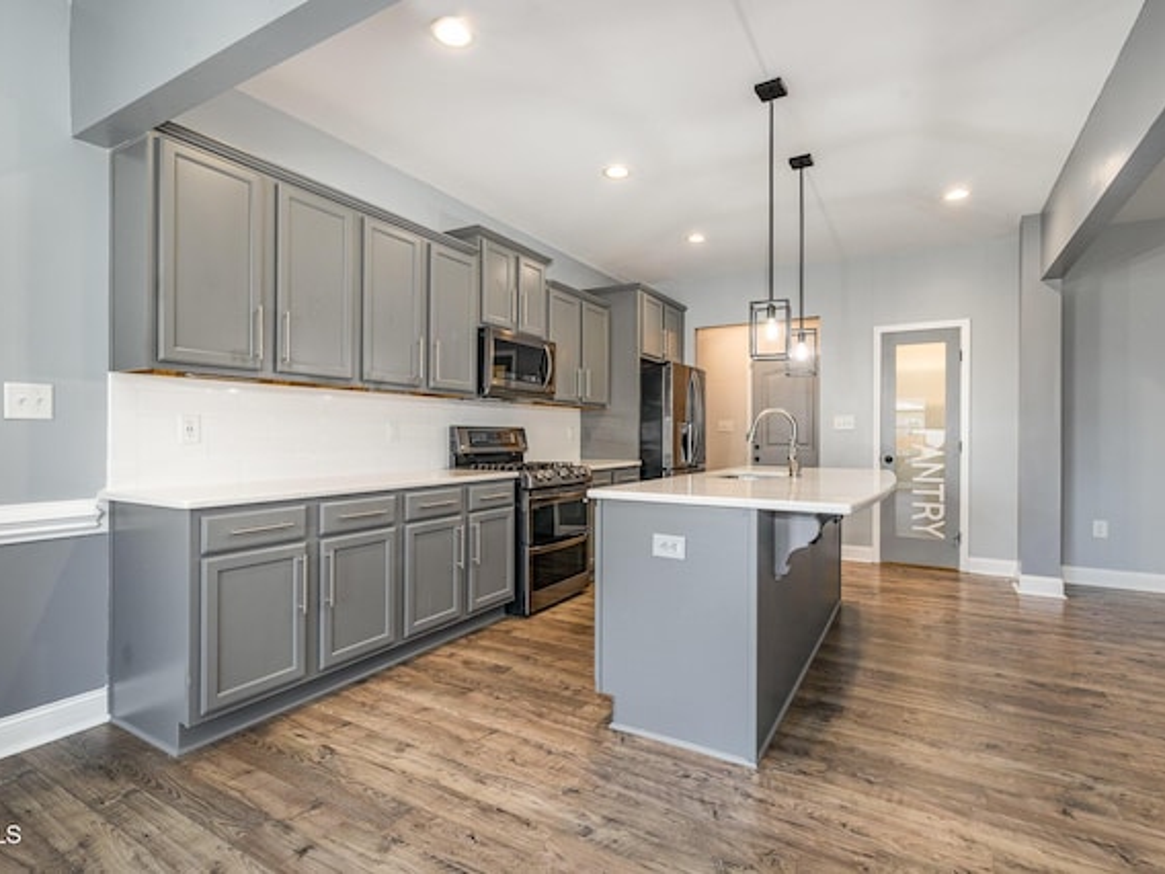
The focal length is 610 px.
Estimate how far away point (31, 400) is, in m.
2.14
